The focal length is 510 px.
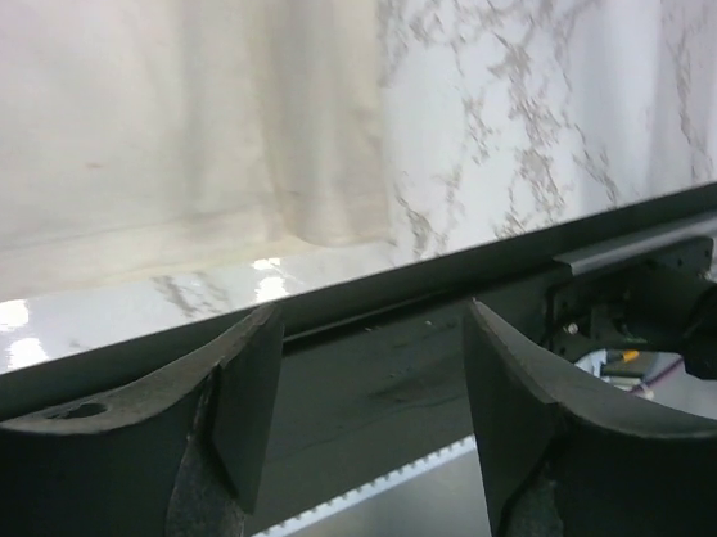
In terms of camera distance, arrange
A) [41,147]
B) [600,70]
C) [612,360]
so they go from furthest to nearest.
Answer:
[612,360] → [600,70] → [41,147]

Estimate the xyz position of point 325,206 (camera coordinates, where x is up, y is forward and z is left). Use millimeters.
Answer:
(35, 283, 18)

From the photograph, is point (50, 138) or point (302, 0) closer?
point (50, 138)

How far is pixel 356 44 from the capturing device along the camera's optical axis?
0.264 metres

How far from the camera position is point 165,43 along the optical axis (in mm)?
226

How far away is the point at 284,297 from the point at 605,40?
28.1cm

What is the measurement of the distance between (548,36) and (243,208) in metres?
0.224

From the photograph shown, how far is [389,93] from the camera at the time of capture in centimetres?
28.0

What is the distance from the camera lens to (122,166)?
0.765ft

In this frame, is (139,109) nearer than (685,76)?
Yes

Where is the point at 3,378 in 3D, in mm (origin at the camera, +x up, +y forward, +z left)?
(-51, 239, 165)

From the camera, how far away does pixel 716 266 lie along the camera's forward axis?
1.565 feet

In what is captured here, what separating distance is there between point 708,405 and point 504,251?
38.1cm

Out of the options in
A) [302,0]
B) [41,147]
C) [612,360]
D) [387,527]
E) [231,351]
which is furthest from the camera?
[612,360]

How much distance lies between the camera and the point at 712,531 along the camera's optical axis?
0.148 feet

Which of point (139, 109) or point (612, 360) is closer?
point (139, 109)

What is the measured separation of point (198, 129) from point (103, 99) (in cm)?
4.2

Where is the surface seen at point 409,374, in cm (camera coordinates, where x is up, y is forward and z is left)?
(-7.1, 33.9, -3.4)

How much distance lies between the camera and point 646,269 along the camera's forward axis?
399 millimetres

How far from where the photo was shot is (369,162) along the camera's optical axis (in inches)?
11.30

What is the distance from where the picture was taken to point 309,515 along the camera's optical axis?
0.336m

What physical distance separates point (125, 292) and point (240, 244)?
60 millimetres

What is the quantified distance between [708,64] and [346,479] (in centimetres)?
42.8
